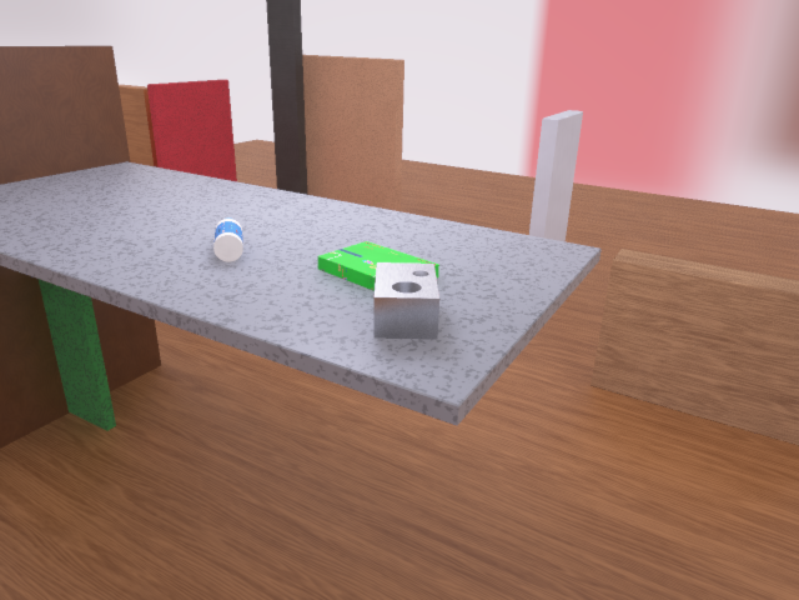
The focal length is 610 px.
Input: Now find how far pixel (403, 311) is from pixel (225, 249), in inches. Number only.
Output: 17
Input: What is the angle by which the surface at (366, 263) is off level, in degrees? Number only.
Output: 0
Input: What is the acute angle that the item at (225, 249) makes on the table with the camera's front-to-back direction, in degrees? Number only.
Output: 15
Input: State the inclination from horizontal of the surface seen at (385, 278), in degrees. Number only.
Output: 0
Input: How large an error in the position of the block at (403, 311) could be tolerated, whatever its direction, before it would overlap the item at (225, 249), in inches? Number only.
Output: 12
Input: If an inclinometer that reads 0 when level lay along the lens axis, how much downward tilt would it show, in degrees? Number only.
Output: 24
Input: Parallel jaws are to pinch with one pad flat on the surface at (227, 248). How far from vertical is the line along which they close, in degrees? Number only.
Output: 90
